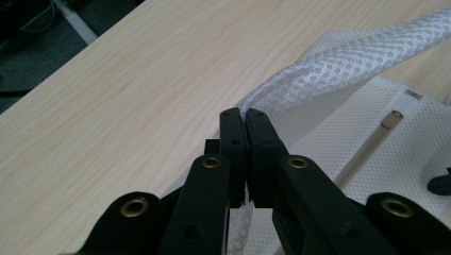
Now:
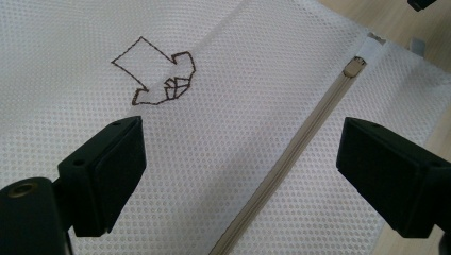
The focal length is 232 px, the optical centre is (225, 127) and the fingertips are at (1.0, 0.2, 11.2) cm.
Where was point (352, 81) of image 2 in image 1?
[389, 132]
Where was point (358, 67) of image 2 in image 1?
[396, 120]
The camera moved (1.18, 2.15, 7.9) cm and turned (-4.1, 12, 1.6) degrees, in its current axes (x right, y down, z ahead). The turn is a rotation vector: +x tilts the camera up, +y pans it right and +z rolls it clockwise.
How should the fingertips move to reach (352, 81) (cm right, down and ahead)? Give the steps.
Match in image 1: (389, 132)
Lens distortion: small
Without the rotation = (389, 132) rotated by (4.1, -12, -1.6) degrees = (325, 112)
Parallax in y = 112 - 81 = 31 px
Pixels from centre = 112 - 127 = -15 px
Depth = (focal length × move down - pixels from centre × move ahead) / parallax = (232 × 2.15 - (-15) × 7.9) / 31 = (498.8 - (-118.5)) / 31 = 617.3 / 31 = 19.9 cm
Right of the camera = (x - centre x) × depth / focal length = (352 - 225) × 19.9 / 232 = 10.9 cm
Down from the camera = (y - centre y) × depth / focal length = (81 - 127) × 19.9 / 232 = -3.9 cm
From the fingertips = (right, down, depth) - fingertips = (10.9, -3.9, 19.9) - (1.0, 0.2, 11.2) = (9.9, -4.1, 8.7) cm
Is that point where the fingertips would close? no
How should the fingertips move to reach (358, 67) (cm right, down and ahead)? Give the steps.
Match in image 1: (396, 120)
Lens distortion: small
Without the rotation = (396, 120) rotated by (4.1, -12, -1.6) degrees = (330, 101)
Parallax in y = 101 - 67 = 34 px
Pixels from centre = 101 - 127 = -26 px
Depth = (focal length × move down - pixels from centre × move ahead) / parallax = (232 × 2.15 - (-26) × 7.9) / 34 = (498.8 - (-205.4)) / 34 = 704.2 / 34 = 20.7 cm
Right of the camera = (x - centre x) × depth / focal length = (358 - 225) × 20.7 / 232 = 11.9 cm
Down from the camera = (y - centre y) × depth / focal length = (67 - 127) × 20.7 / 232 = -5.4 cm
From the fingertips = (right, down, depth) - fingertips = (11.9, -5.4, 20.7) - (1.0, 0.2, 11.2) = (10.9, -5.6, 9.5) cm
Is that point where the fingertips would close? no
